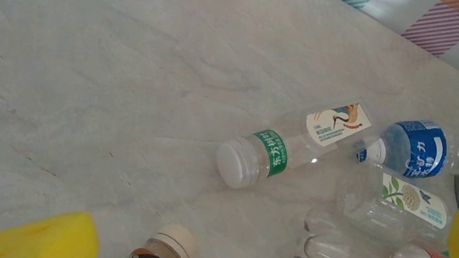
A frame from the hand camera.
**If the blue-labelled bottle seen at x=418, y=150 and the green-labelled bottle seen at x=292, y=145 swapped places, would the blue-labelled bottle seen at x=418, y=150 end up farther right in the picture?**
no

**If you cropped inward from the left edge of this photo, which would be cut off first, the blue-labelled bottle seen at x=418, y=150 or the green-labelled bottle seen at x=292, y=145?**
the green-labelled bottle

